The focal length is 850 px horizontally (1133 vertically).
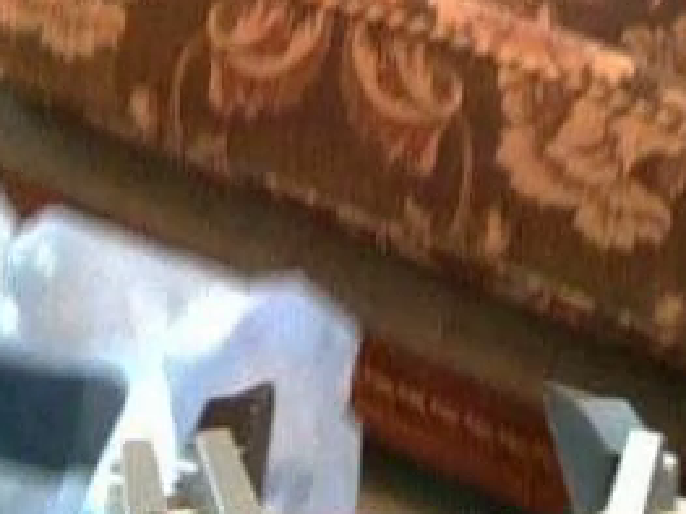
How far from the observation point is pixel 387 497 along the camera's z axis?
108.5cm

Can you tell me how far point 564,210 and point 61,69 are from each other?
559mm

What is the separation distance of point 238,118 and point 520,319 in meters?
0.36

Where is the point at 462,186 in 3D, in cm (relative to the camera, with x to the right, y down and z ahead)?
(12.5, -5.6, 88.1)

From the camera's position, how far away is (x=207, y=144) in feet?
3.04

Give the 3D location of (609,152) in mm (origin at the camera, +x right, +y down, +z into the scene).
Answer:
(274, -81, 865)

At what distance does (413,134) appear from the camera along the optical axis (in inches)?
34.99

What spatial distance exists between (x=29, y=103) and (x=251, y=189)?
1.004 feet

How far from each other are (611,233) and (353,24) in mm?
315

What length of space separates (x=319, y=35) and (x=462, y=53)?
154 millimetres

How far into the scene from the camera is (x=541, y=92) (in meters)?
0.88

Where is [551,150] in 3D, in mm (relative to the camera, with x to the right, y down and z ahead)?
(216, -84, 870)

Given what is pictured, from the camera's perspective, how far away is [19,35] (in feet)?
3.10

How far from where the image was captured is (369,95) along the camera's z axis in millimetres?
896

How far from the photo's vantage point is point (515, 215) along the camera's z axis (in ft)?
2.87

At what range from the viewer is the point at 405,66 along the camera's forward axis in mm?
891

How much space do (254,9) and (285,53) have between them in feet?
0.17

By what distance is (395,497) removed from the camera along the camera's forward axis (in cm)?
108.9
